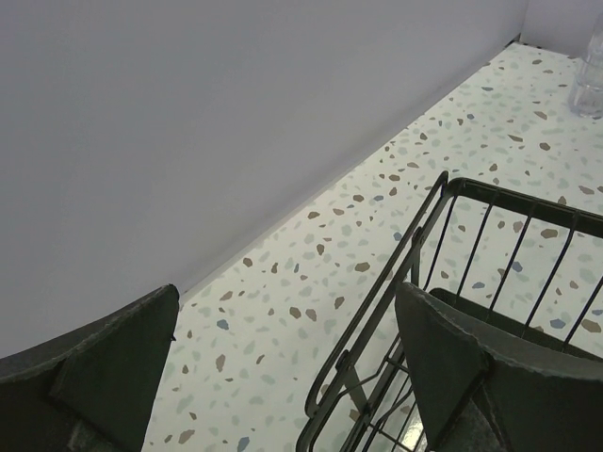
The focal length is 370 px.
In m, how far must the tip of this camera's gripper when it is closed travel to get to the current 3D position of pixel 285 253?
0.413

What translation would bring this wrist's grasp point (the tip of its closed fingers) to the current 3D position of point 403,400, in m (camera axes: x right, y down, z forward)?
(0.112, 0.160, 0.245)

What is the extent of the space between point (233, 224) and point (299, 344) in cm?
21.3

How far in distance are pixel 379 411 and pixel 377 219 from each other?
10.64 inches

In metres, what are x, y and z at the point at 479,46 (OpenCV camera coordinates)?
(0.344, -0.366, 0.728)

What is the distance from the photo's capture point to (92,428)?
0.289 ft

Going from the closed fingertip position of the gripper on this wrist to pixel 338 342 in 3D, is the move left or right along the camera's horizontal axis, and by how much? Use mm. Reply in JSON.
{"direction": "right", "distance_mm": 27}

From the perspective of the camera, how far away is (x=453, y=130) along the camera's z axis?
25.44 inches

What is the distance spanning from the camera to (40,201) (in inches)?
15.00

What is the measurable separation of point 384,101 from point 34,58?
49.6 cm

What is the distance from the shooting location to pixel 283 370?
1.486 ft

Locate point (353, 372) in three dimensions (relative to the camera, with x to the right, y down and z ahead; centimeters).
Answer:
(2.9, 9.0, 22.9)

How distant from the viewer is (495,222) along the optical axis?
0.515m

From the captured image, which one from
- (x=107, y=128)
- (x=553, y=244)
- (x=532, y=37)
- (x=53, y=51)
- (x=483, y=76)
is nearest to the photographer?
(x=53, y=51)

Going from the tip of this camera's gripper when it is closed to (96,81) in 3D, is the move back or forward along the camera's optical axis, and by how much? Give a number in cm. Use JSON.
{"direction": "forward", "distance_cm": 20.6}

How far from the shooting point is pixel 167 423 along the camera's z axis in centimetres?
44.3

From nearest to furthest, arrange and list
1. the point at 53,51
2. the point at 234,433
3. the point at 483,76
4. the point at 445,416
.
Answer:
the point at 445,416 < the point at 53,51 < the point at 234,433 < the point at 483,76

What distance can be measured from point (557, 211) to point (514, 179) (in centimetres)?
36.7

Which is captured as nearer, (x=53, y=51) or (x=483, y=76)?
(x=53, y=51)

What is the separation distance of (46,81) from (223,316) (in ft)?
1.115

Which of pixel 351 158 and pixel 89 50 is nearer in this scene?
pixel 89 50

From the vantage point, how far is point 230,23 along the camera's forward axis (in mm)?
403

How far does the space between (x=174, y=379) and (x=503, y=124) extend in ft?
2.141

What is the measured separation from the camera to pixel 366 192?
60.0cm

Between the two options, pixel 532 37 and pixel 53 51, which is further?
pixel 532 37

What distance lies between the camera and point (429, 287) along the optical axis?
1.571 ft

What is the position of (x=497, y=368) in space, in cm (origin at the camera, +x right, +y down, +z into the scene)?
(3.7, 2.7, 7.1)
